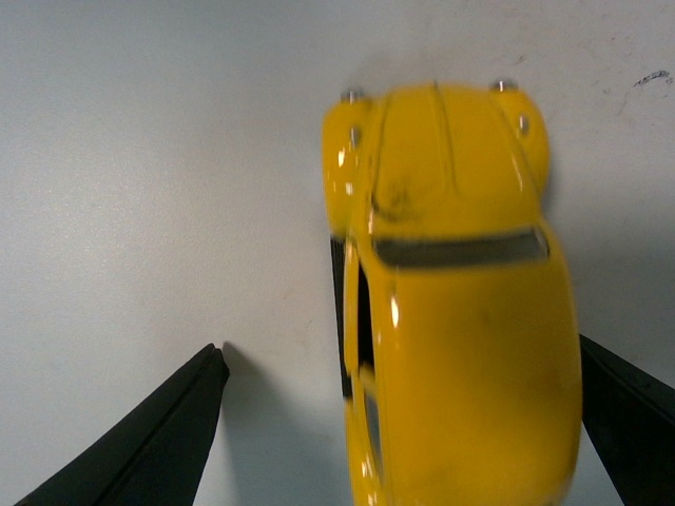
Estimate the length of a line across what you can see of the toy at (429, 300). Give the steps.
Actual size ≈ 4.2 cm
Edge pixels: (343, 308), (571, 287)
Size in the image = √((571 - 343)² + (308 - 287)²) = 229 px
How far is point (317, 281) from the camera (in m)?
0.10
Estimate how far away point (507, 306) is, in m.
0.07
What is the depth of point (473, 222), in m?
0.07
